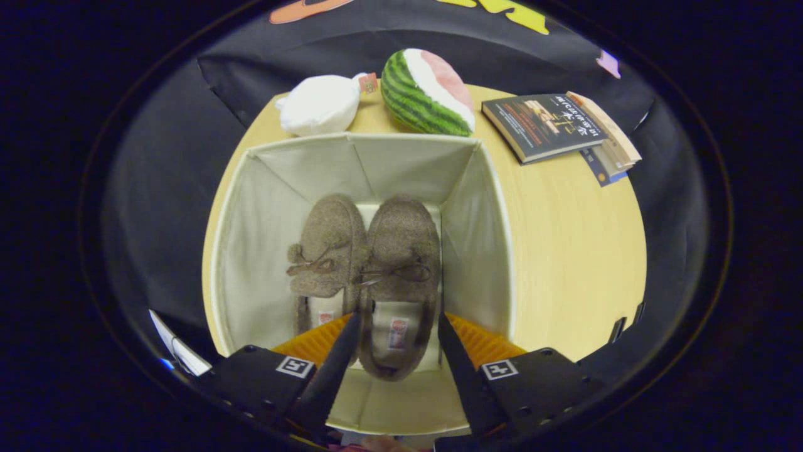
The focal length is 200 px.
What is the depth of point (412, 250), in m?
0.19
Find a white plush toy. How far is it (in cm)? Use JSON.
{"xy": [319, 105], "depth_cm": 23.7}
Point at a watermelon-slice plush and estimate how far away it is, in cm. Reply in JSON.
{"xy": [425, 91], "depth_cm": 22.1}
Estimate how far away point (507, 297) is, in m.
0.10
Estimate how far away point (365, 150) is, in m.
0.14
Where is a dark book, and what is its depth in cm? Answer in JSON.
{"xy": [547, 127], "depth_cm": 27.4}
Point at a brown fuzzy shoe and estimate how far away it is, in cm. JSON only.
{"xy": [399, 275], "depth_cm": 18.4}
